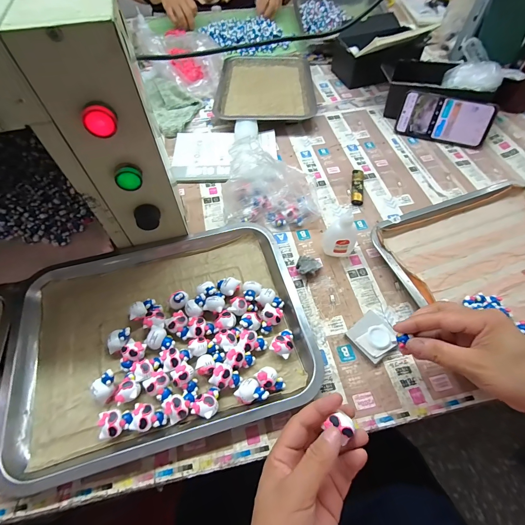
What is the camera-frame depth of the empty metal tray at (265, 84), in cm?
67.9
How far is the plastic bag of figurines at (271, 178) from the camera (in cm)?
45.2
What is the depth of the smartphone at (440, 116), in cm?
56.7
